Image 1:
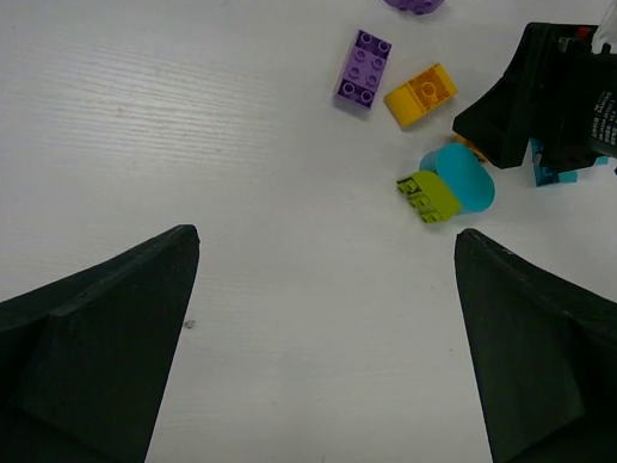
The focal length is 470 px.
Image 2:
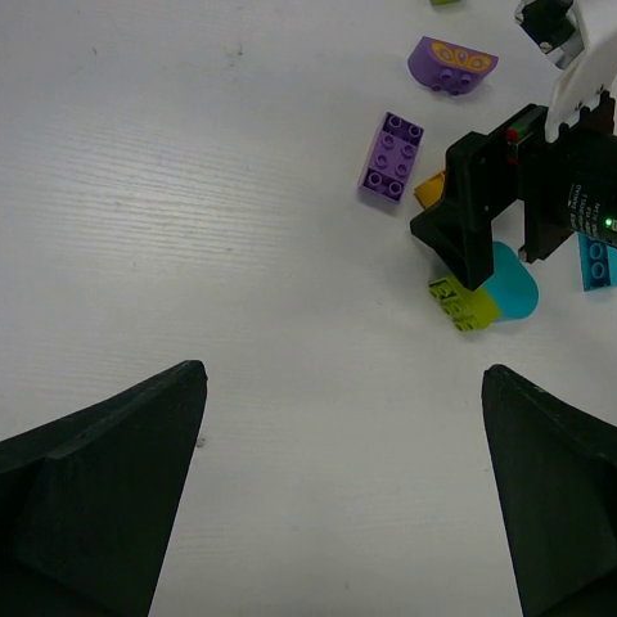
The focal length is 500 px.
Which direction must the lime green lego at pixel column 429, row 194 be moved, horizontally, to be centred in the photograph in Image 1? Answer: Left
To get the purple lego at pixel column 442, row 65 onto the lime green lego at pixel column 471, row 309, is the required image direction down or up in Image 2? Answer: Down
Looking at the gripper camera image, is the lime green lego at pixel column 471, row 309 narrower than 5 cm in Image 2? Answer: Yes
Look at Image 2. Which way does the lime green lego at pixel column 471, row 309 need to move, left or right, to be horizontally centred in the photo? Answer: Left
